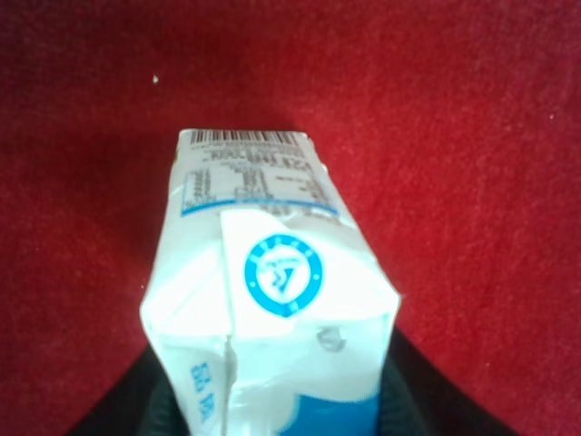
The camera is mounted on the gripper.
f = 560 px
Prompt: Work out how far the spot at (85, 358) is from the camera's viewpoint. Report lengths in cm. Digits only.
Response: 21

Prompt: Please verify whether the lens is less than 7.1 centimetres from the spot at (64, 19). (yes/no)
Response: no

Prompt: The spot at (44, 284): more than 30 centimetres from the lens or not? (yes/no)
Response: no

Prompt: Find the distance between the spot at (19, 213) and the camera. Report lengths in cm. Digits only.
Response: 19

Prompt: Tell me how far into the scene the spot at (120, 24) sits, measured from the camera. Report lengths in cm. Digits only.
Response: 17

Prompt: Between the spot at (85, 358) and the spot at (64, 19), how far is it? Report lengths in cm. Digits only.
Response: 12

